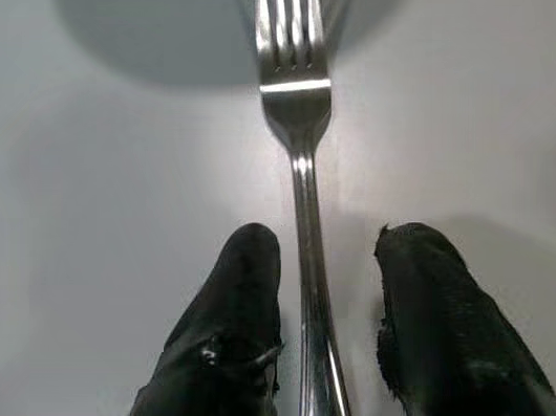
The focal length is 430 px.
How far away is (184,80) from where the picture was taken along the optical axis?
15.1 cm

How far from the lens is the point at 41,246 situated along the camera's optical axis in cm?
13.3

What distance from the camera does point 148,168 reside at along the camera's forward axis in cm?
13.9

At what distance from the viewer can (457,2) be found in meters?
0.154

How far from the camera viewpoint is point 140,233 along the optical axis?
13.1cm

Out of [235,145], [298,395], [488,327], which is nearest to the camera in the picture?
[488,327]

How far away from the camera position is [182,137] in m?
0.142

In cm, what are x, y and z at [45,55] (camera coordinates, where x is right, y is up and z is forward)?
(-8.6, 5.7, 16.2)

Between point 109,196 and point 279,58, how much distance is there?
0.226 ft

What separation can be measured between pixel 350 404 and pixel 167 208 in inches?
2.98

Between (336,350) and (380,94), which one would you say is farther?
(380,94)

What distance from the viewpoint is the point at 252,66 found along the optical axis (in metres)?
0.151

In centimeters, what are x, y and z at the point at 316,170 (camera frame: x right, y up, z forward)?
(1.2, 1.2, 13.2)

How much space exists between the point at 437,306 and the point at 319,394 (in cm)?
5.0

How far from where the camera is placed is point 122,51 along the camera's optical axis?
0.159m

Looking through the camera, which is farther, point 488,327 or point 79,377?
point 79,377

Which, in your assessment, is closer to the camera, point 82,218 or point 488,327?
point 488,327

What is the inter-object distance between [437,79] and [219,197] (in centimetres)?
8.3

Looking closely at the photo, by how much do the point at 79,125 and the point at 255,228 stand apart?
0.082 meters

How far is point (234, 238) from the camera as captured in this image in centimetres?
10.4

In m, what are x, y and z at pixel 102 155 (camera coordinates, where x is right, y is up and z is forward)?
(-0.058, 0.017, 0.143)

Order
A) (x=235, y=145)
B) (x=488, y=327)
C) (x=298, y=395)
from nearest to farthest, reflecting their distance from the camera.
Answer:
(x=488, y=327), (x=298, y=395), (x=235, y=145)

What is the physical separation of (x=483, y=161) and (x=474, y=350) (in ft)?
0.276
